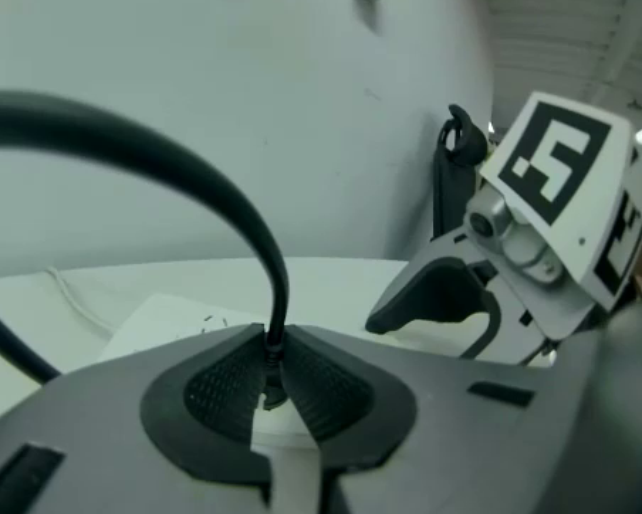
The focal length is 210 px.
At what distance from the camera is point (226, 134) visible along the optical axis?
9.86 inches

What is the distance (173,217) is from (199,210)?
39 mm

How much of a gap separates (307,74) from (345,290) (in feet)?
1.18

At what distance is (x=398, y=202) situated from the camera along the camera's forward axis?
26.79 inches

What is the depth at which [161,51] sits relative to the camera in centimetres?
13.8

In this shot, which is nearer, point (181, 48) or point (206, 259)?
point (181, 48)

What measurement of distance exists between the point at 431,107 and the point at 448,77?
23.7cm

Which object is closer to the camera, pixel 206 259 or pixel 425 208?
pixel 206 259

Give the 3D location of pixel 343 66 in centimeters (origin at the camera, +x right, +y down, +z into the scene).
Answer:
(6.2, -36.3, 32.3)

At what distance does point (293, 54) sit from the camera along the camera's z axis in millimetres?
252

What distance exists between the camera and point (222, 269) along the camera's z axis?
287 millimetres

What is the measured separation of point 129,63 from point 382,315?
0.39m

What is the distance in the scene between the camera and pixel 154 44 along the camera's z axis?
0.417 feet

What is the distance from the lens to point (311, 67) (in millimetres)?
284

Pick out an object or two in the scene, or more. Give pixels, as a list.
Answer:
- black cord [104, 132]

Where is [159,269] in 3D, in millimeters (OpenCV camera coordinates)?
(-217, 24, 243)

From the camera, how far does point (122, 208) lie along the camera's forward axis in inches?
7.82
